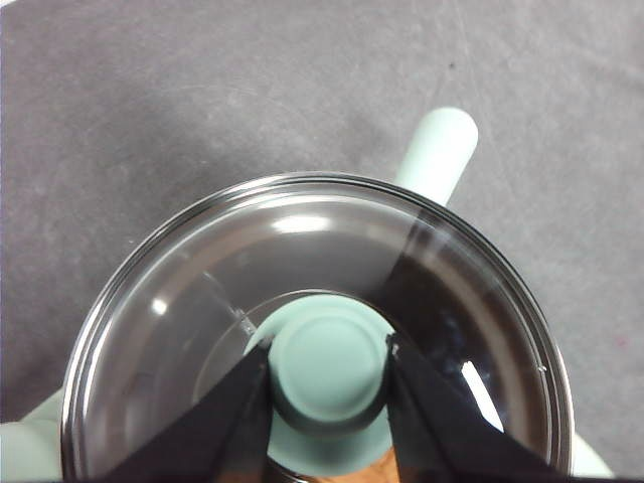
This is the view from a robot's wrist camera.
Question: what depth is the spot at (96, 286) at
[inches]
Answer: 12.1 in

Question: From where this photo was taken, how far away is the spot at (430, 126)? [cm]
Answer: 23.3 cm

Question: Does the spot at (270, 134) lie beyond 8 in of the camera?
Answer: yes

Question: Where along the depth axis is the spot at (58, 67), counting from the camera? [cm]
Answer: 37.2 cm

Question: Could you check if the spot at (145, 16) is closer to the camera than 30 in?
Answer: yes

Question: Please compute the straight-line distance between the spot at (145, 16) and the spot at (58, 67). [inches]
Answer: 3.4 in

